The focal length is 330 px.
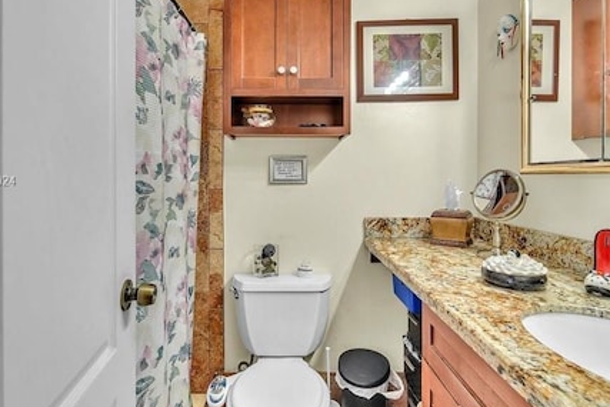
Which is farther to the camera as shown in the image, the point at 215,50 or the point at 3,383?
the point at 215,50

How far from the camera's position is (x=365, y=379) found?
4.42ft

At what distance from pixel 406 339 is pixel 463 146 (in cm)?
99

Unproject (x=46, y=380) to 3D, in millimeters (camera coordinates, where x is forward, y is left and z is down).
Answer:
(428, 333, 225)

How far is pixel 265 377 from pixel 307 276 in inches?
19.4

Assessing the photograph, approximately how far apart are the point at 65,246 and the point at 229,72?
1.28m

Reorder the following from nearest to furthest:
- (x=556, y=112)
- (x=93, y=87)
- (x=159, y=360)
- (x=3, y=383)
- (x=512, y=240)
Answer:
(x=3, y=383) < (x=93, y=87) < (x=159, y=360) < (x=556, y=112) < (x=512, y=240)

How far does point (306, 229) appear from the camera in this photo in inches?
68.0

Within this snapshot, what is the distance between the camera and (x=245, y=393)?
1217 mm

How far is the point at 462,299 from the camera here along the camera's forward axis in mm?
876

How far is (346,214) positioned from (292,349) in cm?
69

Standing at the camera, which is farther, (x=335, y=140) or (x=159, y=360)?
(x=335, y=140)

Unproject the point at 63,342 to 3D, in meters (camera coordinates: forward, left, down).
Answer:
(0.46, 0.34, 0.19)

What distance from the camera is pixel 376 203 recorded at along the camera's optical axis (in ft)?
5.71

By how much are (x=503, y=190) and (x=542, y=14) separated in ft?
2.29

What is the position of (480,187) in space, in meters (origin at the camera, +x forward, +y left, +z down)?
(1.35, -0.70, -0.07)

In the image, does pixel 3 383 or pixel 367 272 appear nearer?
pixel 3 383

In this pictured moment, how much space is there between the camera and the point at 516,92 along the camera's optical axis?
4.76 feet

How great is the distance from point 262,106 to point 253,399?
1224mm

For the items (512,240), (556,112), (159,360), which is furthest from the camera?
(512,240)

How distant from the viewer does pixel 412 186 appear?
1743 mm

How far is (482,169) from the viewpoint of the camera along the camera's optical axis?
171cm

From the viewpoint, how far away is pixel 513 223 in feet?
4.80
